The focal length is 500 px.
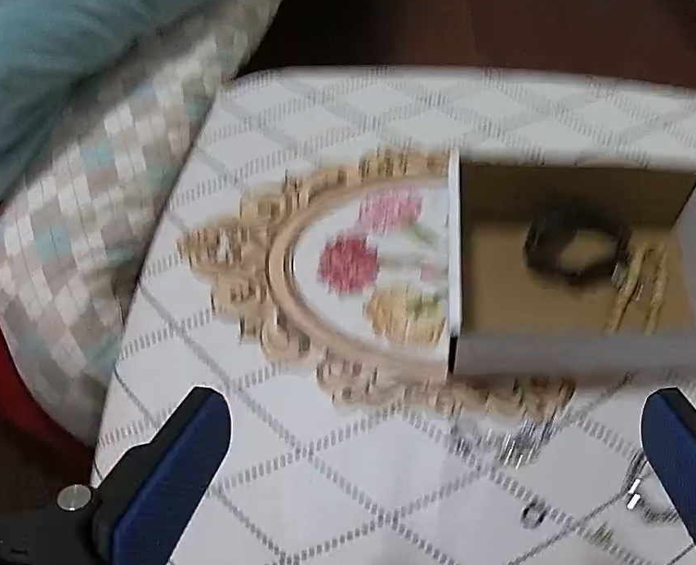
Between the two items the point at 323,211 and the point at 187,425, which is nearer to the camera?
the point at 187,425

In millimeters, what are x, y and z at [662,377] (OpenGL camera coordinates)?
(199, -66, -274)

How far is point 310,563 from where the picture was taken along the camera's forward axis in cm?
25.6

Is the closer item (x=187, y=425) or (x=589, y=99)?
(x=187, y=425)

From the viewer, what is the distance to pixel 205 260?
36.9cm

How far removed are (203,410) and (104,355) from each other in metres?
0.31

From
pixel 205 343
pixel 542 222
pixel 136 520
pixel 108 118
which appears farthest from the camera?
pixel 108 118

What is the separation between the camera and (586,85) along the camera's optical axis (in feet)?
1.36

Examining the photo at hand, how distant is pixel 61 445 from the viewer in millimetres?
458

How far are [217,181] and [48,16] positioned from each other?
0.740 ft

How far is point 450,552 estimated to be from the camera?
0.25 metres

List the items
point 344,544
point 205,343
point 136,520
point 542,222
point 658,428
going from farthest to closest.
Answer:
point 205,343, point 542,222, point 344,544, point 658,428, point 136,520

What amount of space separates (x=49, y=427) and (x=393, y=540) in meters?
0.37

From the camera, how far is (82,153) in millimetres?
400

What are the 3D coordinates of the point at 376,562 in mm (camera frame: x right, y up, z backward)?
(10, -158, -252)

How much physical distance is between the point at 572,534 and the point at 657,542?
0.180 ft

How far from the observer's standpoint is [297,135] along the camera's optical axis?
0.42m

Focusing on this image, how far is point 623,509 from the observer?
0.787 ft

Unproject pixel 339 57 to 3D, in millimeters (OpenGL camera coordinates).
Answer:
(-36, 569, -1190)

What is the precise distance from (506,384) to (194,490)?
237mm

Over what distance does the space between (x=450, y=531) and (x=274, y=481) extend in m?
0.11

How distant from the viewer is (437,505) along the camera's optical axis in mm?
263

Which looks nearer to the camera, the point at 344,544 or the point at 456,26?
the point at 344,544
